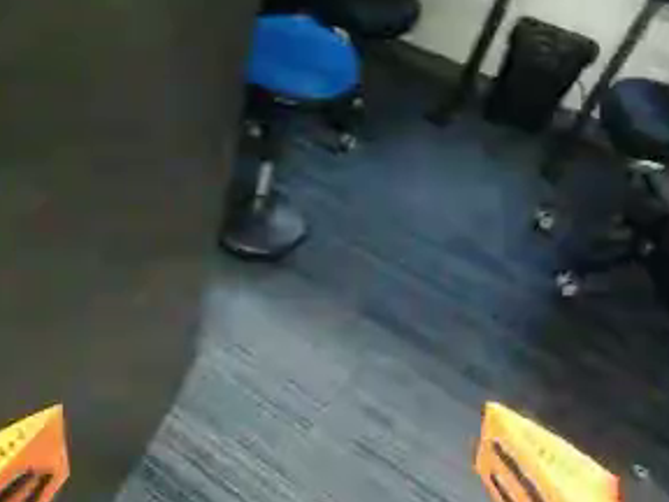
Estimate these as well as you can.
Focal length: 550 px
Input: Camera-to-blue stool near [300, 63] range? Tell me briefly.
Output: Around 128.9 cm.
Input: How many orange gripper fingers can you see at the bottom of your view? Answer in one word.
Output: Two
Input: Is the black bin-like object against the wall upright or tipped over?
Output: The black bin-like object is upright.
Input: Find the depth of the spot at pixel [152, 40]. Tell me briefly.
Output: 48.9 cm, roughly.
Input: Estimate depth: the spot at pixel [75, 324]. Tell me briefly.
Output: Its depth is about 54.2 cm.
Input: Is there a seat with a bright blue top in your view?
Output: Yes, there is.
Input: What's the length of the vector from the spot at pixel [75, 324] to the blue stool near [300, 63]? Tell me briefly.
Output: Straight line: 91.6 cm.
